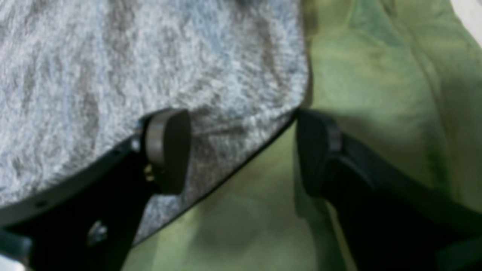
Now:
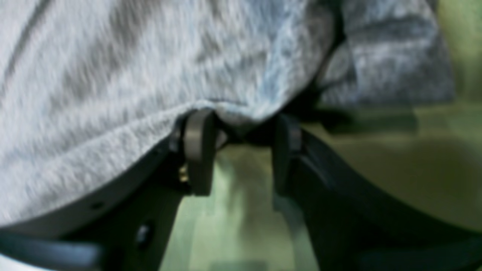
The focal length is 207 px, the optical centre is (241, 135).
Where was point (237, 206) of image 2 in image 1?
hidden
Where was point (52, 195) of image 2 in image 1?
out of view
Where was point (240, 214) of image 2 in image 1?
hidden
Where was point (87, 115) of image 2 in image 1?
out of view
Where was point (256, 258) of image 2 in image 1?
hidden
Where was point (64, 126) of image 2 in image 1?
out of view
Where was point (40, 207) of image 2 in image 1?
out of view
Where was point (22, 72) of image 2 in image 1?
out of view
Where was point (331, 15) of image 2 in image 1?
out of view
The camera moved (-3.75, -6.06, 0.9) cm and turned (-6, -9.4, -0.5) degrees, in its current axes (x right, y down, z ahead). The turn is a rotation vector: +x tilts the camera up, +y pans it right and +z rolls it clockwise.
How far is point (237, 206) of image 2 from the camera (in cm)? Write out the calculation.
Same point in image 1: hidden, so can't triangulate
Depth by eye ≈ 12.5 cm
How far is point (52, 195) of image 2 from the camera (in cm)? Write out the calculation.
Same point in image 1: out of view, so can't triangulate
Depth by eye ≈ 14.1 cm
